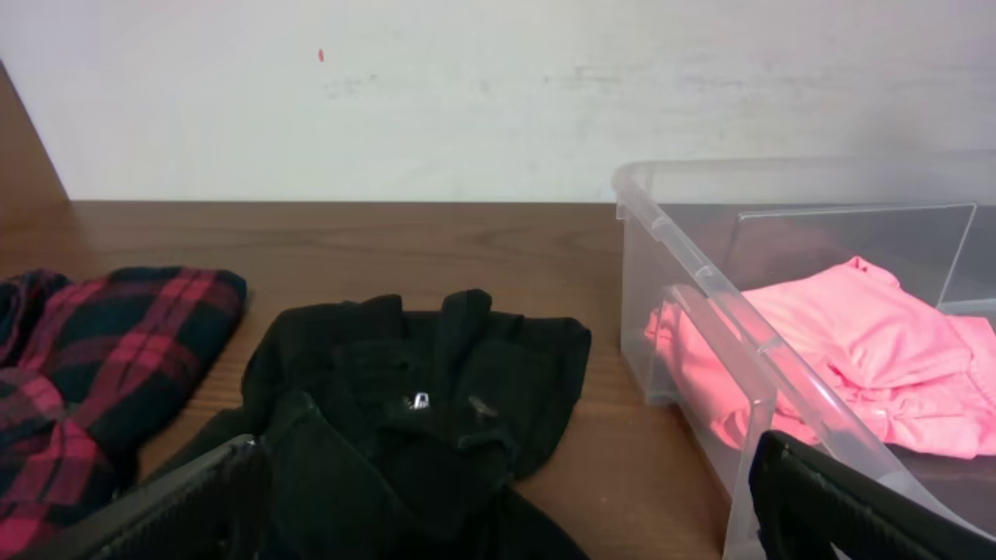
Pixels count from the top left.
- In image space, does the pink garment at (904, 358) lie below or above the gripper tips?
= Above
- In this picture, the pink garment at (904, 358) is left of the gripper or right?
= right
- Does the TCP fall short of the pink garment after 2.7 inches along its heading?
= Yes
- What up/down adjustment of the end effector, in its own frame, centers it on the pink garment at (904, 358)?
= Down by 3.4 inches
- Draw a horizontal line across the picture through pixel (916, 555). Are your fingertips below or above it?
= Above
